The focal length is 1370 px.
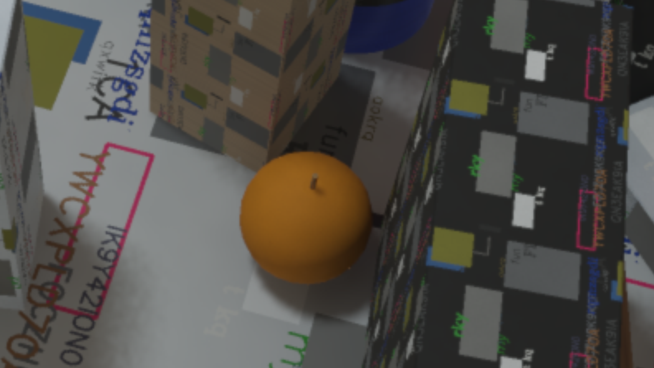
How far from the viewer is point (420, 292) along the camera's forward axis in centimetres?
44.8

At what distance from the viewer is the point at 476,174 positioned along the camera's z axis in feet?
1.525

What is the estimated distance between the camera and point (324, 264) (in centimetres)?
60.8

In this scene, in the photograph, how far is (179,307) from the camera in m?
0.629

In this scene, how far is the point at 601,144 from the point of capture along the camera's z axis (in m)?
0.477

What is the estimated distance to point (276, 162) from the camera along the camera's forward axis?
61.9 cm

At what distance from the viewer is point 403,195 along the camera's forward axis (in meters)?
0.573

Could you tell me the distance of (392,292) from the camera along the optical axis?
0.544 meters
